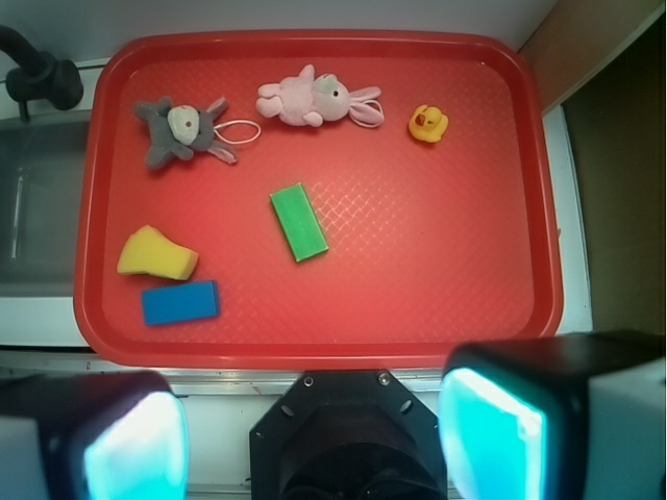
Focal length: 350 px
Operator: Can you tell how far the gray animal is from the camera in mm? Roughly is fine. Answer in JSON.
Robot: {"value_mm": 265}
